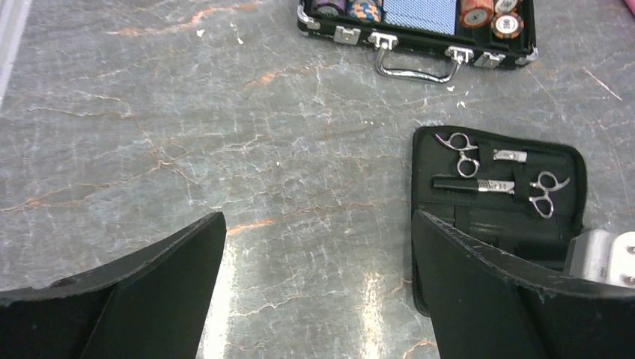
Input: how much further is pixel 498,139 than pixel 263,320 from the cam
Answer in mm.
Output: about 67 mm
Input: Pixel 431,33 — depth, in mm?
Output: about 378 mm
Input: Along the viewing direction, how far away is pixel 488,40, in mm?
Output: about 408 mm
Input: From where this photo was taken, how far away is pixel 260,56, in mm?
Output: about 384 mm
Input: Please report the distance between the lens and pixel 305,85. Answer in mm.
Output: about 384 mm
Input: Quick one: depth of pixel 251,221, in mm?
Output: about 343 mm
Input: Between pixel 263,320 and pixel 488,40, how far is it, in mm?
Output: about 426 mm
